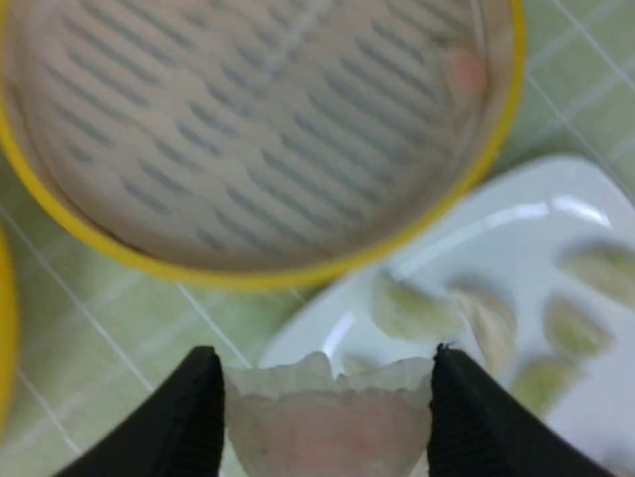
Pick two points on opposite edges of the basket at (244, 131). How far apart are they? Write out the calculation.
Actual size ≈ 22.7 cm
Opposite edges: (1, 140), (503, 140)
Size in pixels = 503 - 1 = 502 px
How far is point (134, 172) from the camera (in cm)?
30.8
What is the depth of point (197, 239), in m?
0.307
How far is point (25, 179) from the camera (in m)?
0.270
